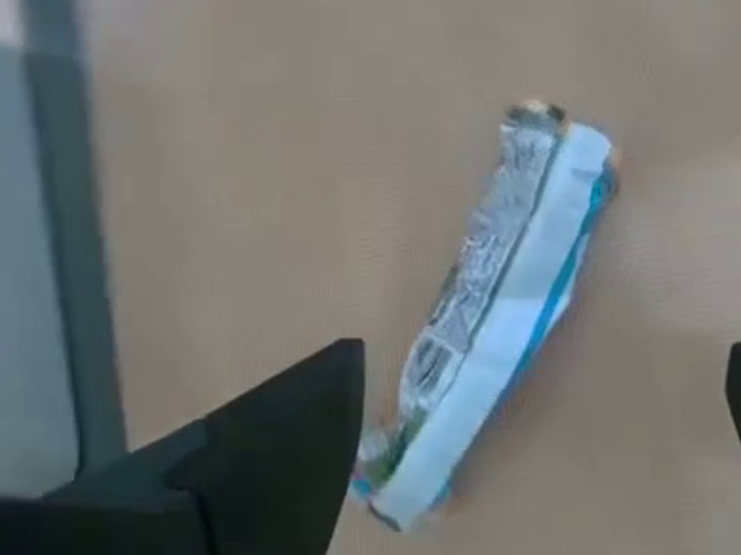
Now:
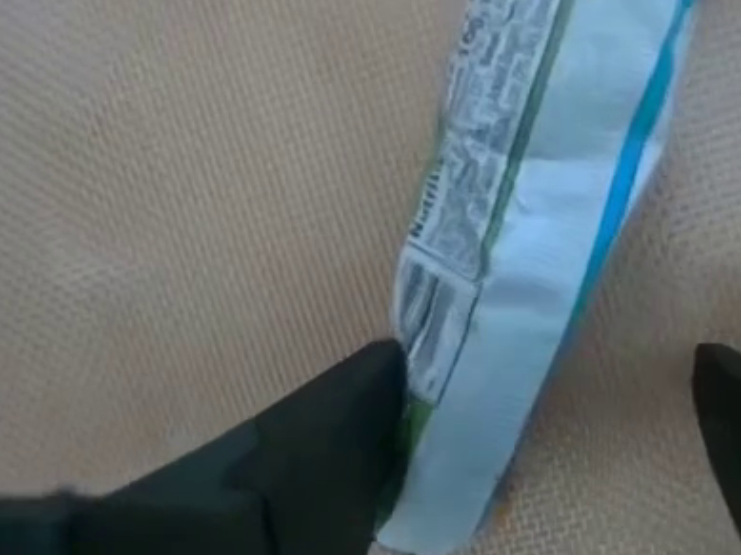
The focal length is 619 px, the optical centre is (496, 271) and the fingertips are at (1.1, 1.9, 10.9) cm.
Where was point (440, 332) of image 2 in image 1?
[441, 374]
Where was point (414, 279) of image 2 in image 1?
[426, 347]
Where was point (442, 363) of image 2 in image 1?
[439, 391]
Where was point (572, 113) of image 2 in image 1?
[523, 277]
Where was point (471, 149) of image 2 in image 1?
[470, 289]
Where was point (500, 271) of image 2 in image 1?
[478, 348]
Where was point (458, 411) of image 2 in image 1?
[441, 420]
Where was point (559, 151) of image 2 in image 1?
[515, 294]
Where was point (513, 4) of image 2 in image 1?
[499, 222]
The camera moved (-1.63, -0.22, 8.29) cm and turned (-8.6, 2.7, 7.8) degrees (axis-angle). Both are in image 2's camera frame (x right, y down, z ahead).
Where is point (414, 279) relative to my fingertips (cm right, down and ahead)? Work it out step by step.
Same point in image 1: (426, 347)
Lens distortion: small, but the parallax is too slight for a reliable depth
Depth ≈ 10.2 cm
Right of the camera = (x − centre x) × depth ÷ focal length = (414 − 496) × 10.2 ÷ 619 = -1.4 cm
Down from the camera = (y − centre y) × depth ÷ focal length = (279 − 271) × 10.2 ÷ 619 = 0.1 cm
From the fingertips = (right, down, depth) − fingertips = (-1.4, 0.1, 10.2) − (1.1, 1.9, 10.9) = (-2.5, -1.8, -0.7) cm
Between the fingers? no
